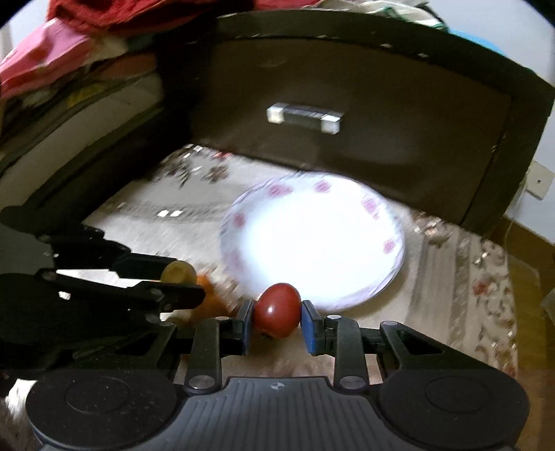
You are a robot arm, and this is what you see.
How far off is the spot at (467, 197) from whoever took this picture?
Approximately 24.0 centimeters.

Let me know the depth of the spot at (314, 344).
I'd estimate 9.8 centimeters.

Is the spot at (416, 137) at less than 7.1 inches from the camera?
No

